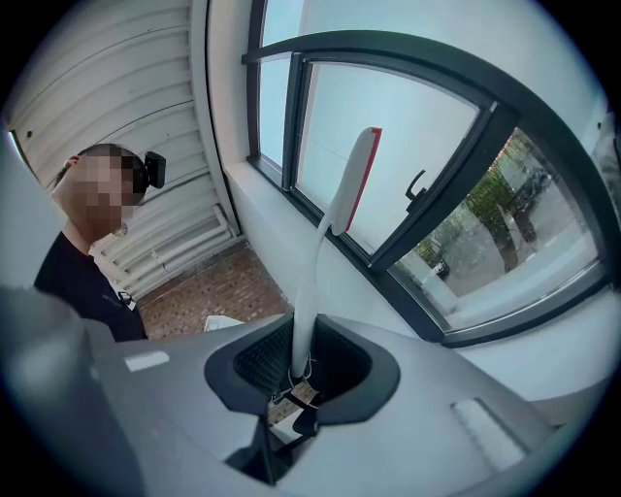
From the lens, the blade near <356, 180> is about 0.11 m away.
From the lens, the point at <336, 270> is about 0.79 m away.
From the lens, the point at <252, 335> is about 0.07 m away.
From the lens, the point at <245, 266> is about 1.81 m away.
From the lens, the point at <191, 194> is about 1.34 m away.
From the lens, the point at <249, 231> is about 1.55 m away.
